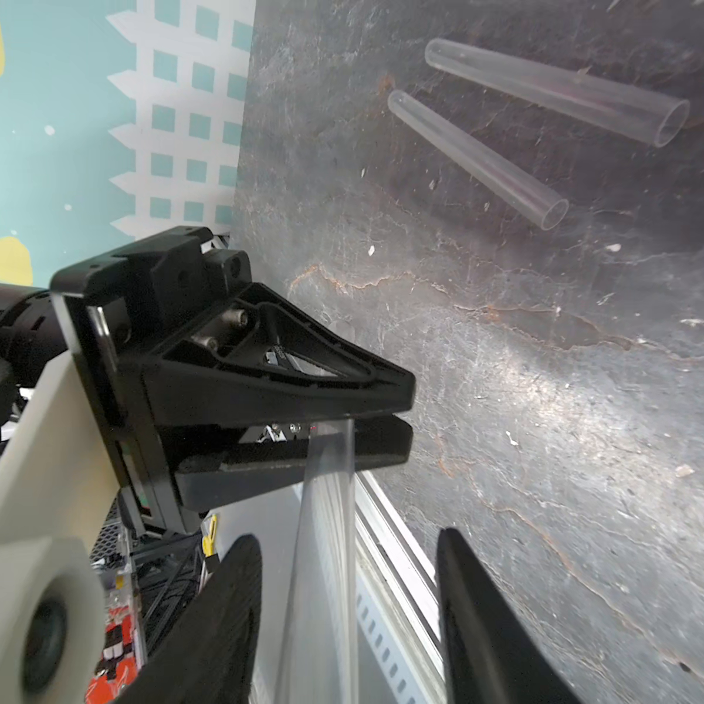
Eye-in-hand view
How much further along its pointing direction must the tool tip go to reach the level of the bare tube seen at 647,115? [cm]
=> 11.7 cm.
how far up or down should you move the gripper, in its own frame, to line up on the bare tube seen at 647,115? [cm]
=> 9.3 cm up.
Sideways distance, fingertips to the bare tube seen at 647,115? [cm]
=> 12.1 cm to the right.
